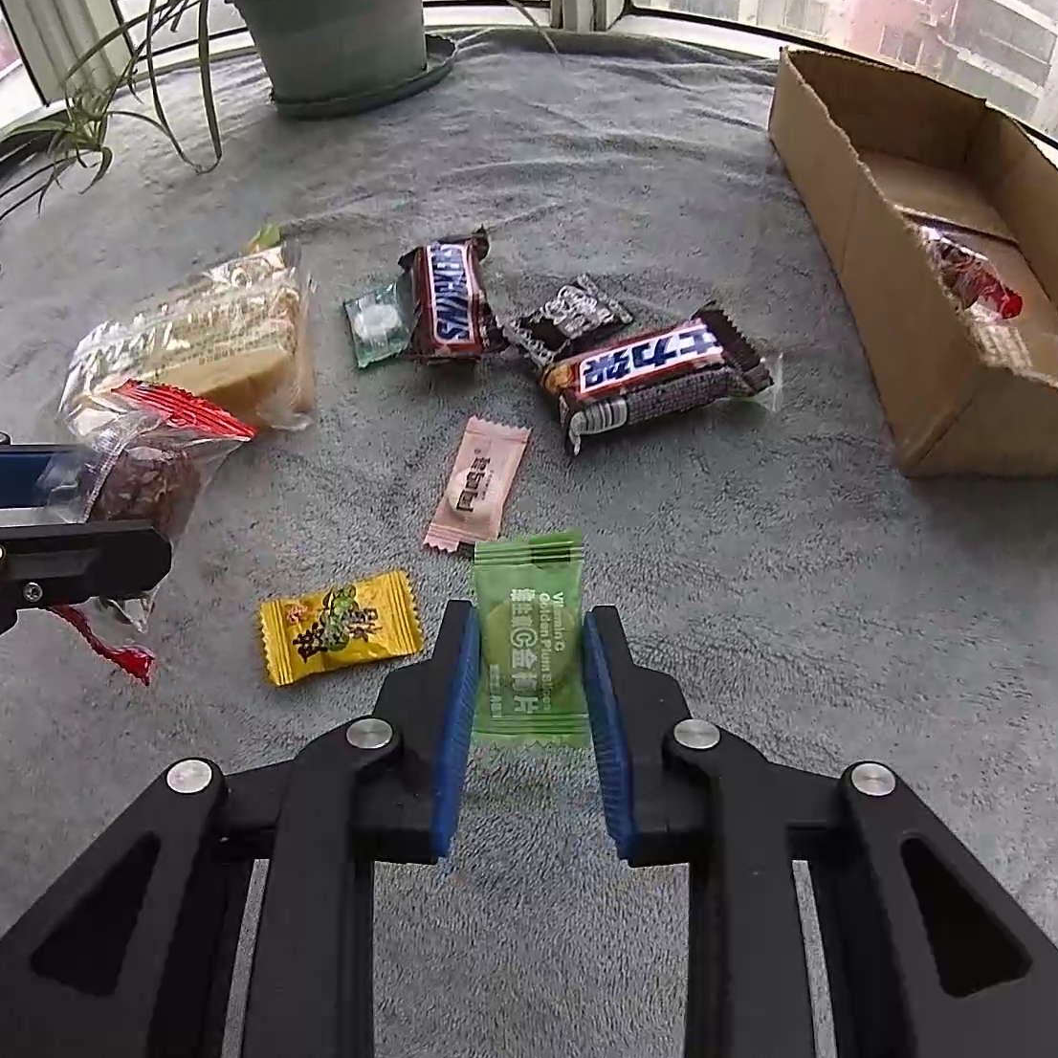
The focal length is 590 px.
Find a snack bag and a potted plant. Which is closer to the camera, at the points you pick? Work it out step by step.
Snack bag: pixel (522, 578), depth ≈ 12.4 cm
Potted plant: pixel (337, 16), depth ≈ 28.4 cm
Depths: 12.4 < 28.4
Closer: snack bag
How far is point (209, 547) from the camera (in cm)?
18.5
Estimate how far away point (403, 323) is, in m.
0.23
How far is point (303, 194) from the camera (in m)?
0.29
